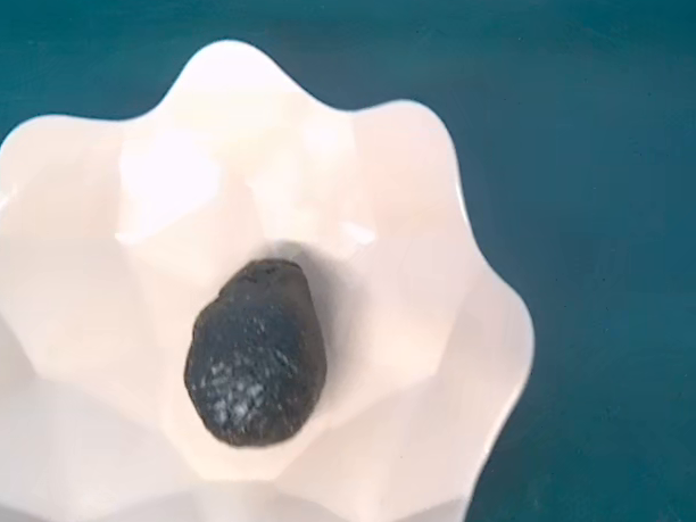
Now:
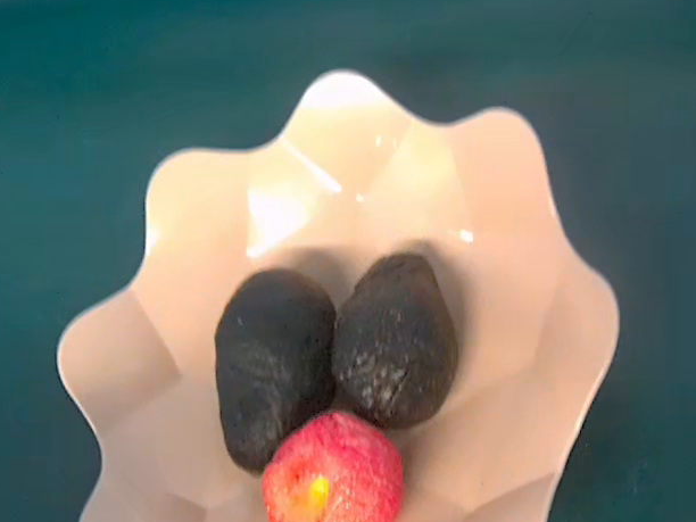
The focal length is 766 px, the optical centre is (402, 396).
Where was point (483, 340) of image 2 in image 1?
[376, 352]
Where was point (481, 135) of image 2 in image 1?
[386, 127]
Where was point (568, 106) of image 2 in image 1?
[471, 92]
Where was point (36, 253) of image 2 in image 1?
out of view
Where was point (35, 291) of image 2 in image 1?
out of view
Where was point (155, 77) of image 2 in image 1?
out of view
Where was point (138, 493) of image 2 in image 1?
out of view
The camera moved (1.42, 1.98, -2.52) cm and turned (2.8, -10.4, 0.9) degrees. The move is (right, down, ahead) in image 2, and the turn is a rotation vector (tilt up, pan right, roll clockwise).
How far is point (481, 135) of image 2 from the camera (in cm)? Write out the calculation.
Same point in image 1: (386, 127)
Lens distortion: small, but non-square pixels can throw off triangulation
Depth by eye ~ 34.8 cm
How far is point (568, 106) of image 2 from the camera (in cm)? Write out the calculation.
Same point in image 1: (471, 92)
Lens distortion: small, but non-square pixels can throw off triangulation
Depth by eye ~ 41.5 cm
